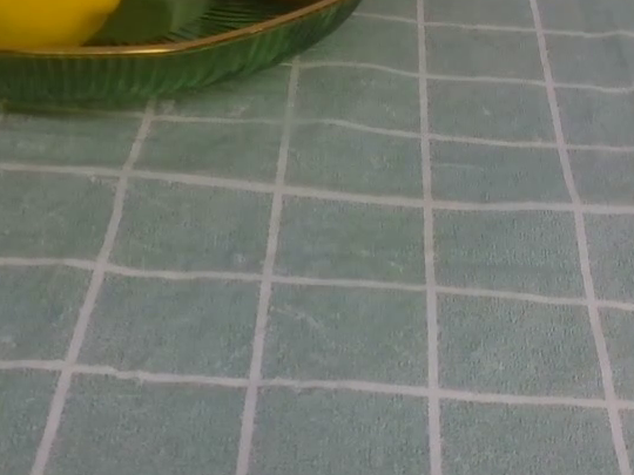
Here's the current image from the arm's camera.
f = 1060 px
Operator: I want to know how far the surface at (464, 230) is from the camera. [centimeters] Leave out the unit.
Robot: 33.3
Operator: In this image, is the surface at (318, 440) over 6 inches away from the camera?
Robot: yes
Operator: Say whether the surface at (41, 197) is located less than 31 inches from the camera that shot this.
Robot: yes
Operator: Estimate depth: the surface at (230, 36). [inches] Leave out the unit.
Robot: 13.5
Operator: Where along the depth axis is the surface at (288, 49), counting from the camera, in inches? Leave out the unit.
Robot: 14.7
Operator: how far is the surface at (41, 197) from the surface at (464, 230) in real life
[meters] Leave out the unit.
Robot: 0.132
